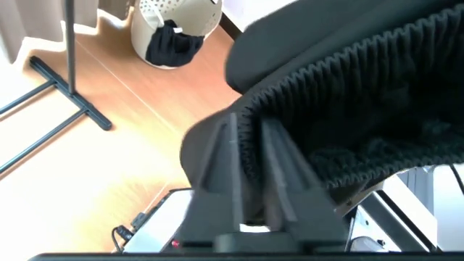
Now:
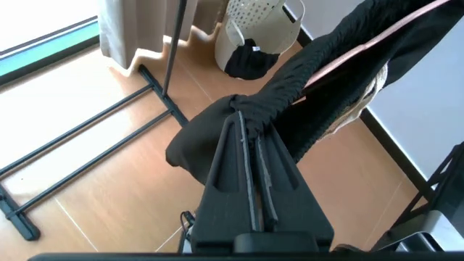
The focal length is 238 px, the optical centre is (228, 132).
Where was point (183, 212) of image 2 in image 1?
[114, 228]
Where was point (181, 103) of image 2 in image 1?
[97, 100]
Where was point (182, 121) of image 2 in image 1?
[101, 122]
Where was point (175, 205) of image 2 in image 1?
[106, 221]
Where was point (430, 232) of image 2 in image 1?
[382, 187]
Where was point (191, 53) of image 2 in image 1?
[103, 42]
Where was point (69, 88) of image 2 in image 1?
out of view
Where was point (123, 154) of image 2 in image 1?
[23, 172]
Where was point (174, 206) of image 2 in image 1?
[105, 223]
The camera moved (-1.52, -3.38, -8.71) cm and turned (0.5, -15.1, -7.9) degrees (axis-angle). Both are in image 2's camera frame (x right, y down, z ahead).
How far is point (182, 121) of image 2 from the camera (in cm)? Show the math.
Match in image 1: (101, 122)
Lens distortion: small
With the camera's turn undone = (101, 122) rotated by (-0.5, 15.1, 7.9) degrees = (175, 113)
Disparity in y = 113 - 121 = -8 px, too small to triangulate
Estimated depth ≈ 116.3 cm
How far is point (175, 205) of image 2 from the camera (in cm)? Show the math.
Match in image 1: (106, 221)
Lens distortion: small
With the camera's turn undone = (106, 221) rotated by (-0.5, 15.1, 7.9) degrees = (167, 203)
Disparity in x = 167 - 175 = -8 px, too small to triangulate
Estimated depth ≈ 106.7 cm
